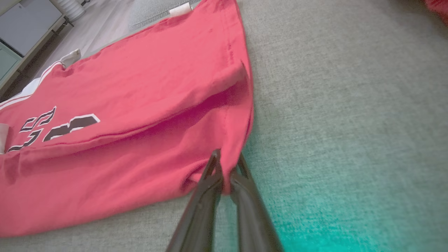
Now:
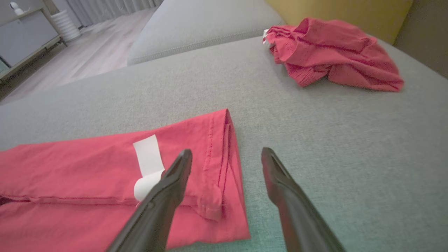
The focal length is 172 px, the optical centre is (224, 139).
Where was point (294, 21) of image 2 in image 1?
out of view
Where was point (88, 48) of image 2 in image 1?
[94, 24]
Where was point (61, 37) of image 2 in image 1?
[65, 17]
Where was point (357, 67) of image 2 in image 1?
out of view
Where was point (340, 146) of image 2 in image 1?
out of view
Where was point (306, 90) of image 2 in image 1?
out of view
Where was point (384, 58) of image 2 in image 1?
out of view
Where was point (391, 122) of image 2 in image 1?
out of view
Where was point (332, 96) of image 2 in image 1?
out of view
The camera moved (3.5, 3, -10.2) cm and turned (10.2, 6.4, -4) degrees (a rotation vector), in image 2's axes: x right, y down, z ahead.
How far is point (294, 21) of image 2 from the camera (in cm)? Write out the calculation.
In image 1: out of view, so can't triangulate
Depth: about 51.9 cm
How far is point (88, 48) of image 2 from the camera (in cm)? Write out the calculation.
In image 1: (94, 24)
Lens distortion: too large to triangulate
Depth: about 202.8 cm
